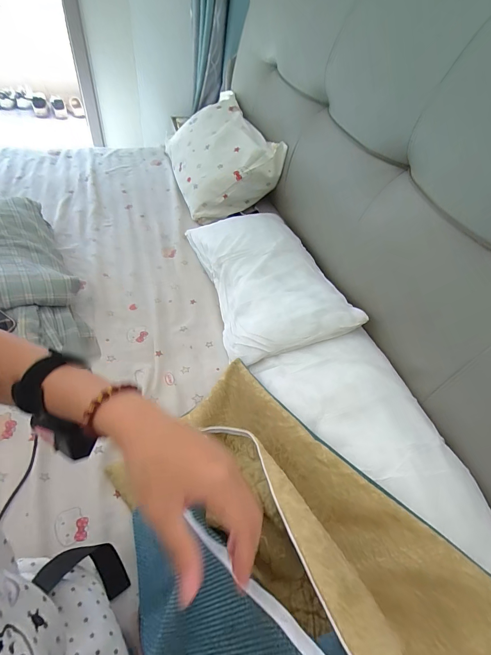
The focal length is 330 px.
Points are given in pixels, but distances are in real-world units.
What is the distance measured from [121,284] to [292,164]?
1.966 feet

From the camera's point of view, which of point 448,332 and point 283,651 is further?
point 448,332

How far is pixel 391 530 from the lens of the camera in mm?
462

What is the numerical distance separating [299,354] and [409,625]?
42.6 cm

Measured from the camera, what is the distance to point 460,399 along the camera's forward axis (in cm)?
55.4

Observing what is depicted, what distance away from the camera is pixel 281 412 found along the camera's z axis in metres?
0.58

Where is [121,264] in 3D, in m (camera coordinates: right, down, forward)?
(-0.348, -0.176, 0.912)

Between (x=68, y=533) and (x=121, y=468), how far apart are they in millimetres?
112

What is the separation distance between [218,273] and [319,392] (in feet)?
1.36

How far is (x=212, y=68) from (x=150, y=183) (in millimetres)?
715

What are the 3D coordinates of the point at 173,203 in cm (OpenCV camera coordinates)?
(-24.1, -41.4, 109.1)

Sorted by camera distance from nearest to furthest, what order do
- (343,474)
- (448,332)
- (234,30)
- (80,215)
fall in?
(343,474)
(448,332)
(80,215)
(234,30)

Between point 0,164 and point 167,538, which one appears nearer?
point 167,538

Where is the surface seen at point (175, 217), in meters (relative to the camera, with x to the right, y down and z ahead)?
(-0.225, -0.356, 1.052)

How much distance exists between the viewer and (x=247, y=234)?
893mm

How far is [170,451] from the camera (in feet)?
0.80

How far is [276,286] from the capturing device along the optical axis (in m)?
0.76

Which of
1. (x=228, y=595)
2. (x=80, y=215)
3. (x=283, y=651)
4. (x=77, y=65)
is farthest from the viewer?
(x=77, y=65)

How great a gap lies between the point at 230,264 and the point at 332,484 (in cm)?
55.2

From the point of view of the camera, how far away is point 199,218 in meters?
1.04

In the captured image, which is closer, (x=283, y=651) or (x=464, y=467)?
(x=283, y=651)

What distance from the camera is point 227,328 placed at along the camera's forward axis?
753 millimetres

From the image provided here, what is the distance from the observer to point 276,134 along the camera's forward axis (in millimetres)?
1221
